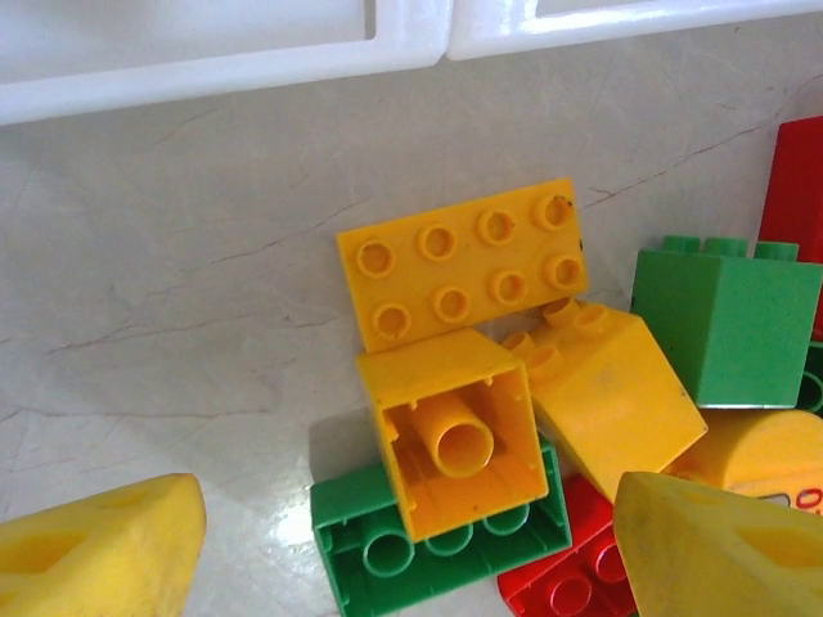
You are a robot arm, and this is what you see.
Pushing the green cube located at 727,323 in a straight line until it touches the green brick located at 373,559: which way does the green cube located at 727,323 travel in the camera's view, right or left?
left
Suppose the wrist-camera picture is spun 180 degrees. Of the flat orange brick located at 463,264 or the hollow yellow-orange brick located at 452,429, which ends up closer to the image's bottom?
the flat orange brick
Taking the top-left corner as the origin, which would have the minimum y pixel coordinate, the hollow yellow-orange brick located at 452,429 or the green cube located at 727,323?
the green cube
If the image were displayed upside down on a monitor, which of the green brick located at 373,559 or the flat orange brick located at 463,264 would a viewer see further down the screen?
the flat orange brick
